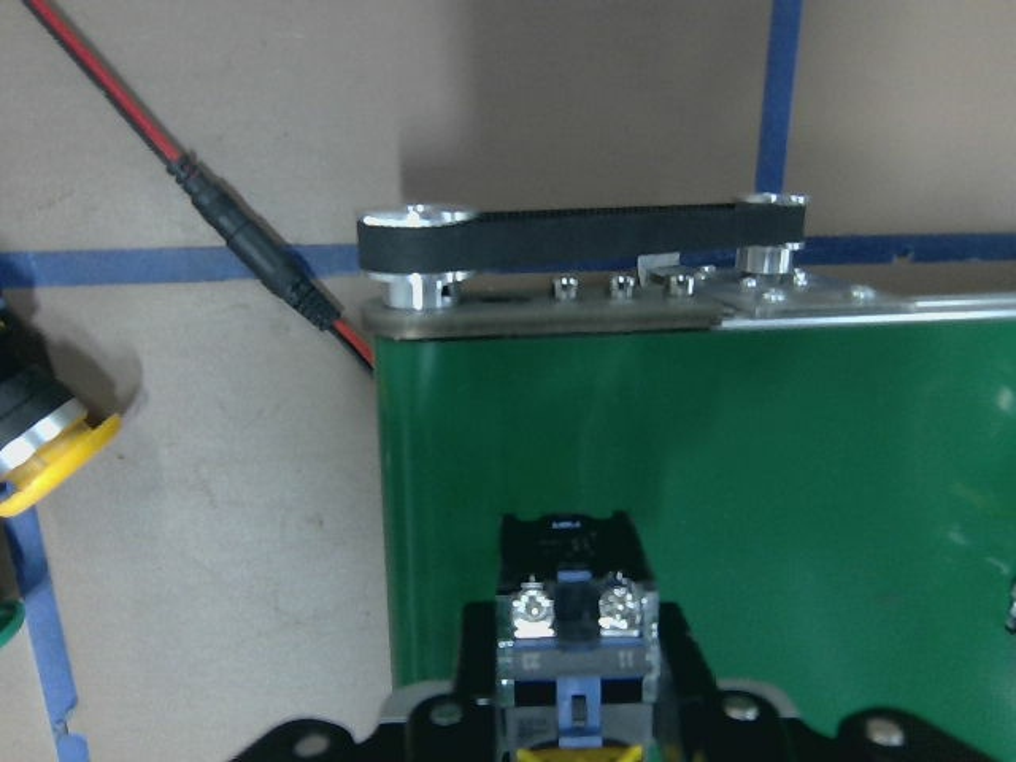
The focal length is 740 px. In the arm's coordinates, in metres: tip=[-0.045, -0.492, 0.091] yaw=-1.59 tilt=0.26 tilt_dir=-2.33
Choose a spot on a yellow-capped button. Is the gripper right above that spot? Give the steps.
Yellow-capped button: at (570, 610)
Where the gripper would land: (569, 647)
Error right in the image ≈ -0.004 m
Error up in the image ≈ 0.023 m
Image right, in the arm's axes = (cos(yaw), sin(yaw)) = (cos(-1.59), sin(-1.59)) = (-0.019, -1.000)
Image up, in the arm's axes = (-sin(yaw), cos(yaw)) = (1.000, -0.019)
Move = error right × image right + error up × image up = -0.004 × (-0.019, -1.000) + 0.023 × (1.000, -0.019) = (0.023, 0.004) m
Goal = tip + move = (-0.045, -0.492) + (0.023, 0.004) = (-0.022, -0.488) m
Length of the move = √(0.023² + 0.004²) = 0.023 m
Lined up (within 0.02 m)? 0.023 ≥ 0.02, so no
